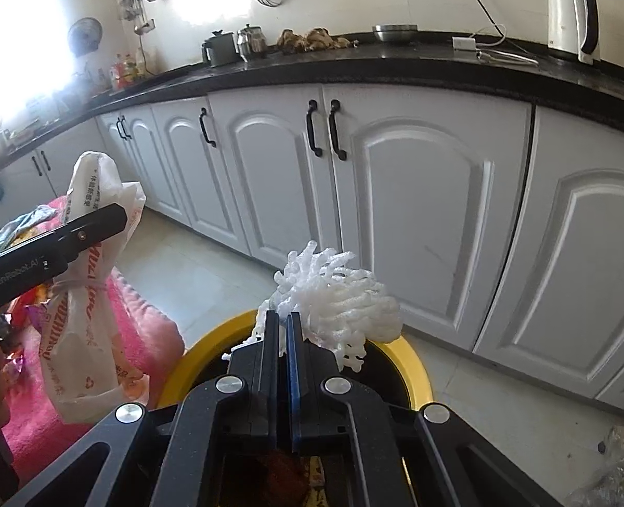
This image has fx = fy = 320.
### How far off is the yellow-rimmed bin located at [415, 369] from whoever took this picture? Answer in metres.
0.286 m

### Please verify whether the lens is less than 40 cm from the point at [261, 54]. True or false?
false

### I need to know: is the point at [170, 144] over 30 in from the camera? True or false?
true

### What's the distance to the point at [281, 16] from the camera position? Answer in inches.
41.2 in

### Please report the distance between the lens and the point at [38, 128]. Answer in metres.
1.421 m

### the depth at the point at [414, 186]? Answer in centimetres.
57.3 cm

